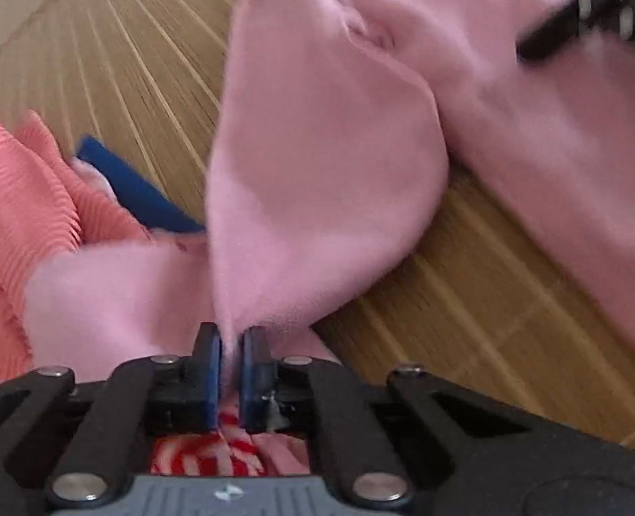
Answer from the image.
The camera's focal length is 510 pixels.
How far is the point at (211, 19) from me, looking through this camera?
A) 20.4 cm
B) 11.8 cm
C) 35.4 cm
C
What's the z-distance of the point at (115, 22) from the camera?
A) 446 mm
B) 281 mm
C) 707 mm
A
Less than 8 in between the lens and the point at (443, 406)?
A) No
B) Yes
B
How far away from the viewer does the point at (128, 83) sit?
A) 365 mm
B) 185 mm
A
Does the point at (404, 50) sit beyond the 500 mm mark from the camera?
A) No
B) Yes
A
